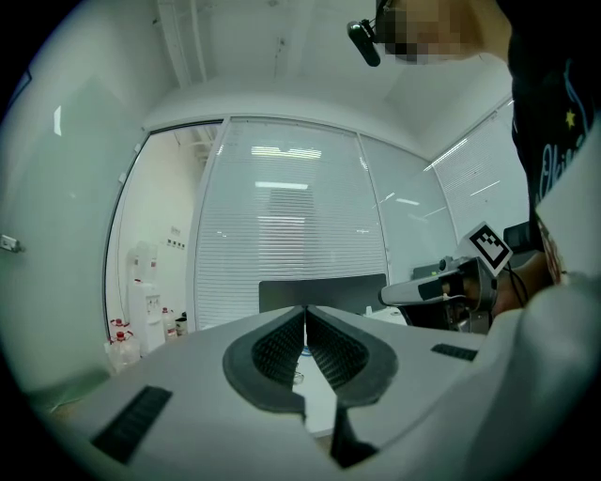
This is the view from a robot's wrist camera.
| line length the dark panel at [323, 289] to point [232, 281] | 50.1 centimeters |
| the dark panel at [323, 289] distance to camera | 75.5 centimeters |
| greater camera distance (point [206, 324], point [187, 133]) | point [187, 133] |
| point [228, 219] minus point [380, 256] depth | -14.2 centimeters |
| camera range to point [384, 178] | 112.0 centimeters |
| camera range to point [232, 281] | 70.2 centimeters |
